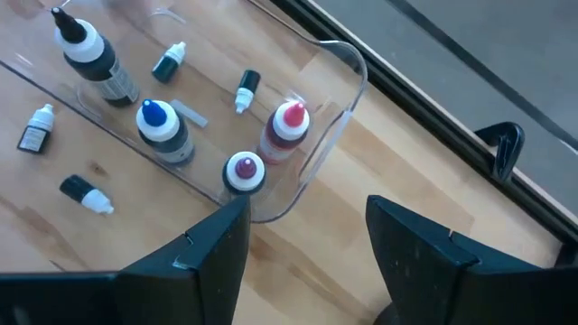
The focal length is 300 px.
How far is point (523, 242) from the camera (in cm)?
36.1
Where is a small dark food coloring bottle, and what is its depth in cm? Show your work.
Pixel: (91, 58)
Edge pixels: (76, 72), (108, 40)
Apparent span = sqrt((108 - 76)^2 + (72 - 40)^2) = 45 px
Actual span: about 3.5 cm
Depth = focal length * actual span / apparent span = 300 * 3.5 / 45 = 23.3 cm
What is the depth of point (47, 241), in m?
0.26
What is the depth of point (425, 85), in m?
1.42
